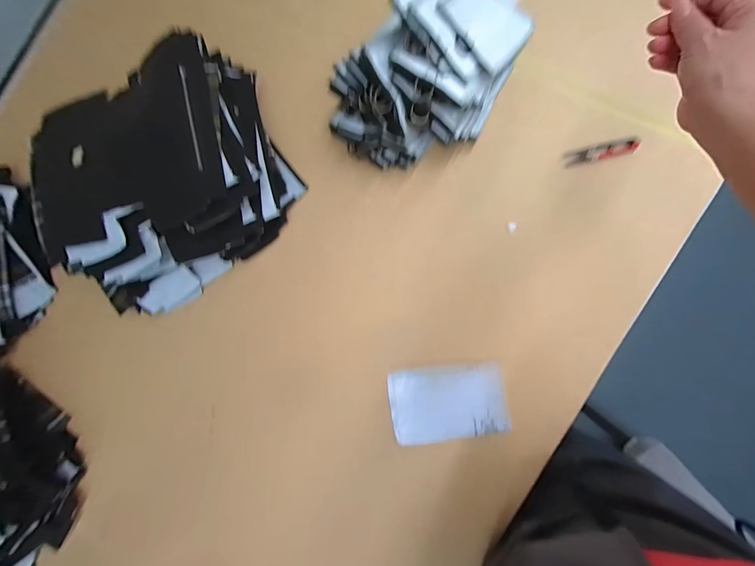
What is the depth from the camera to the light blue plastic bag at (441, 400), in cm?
50.1
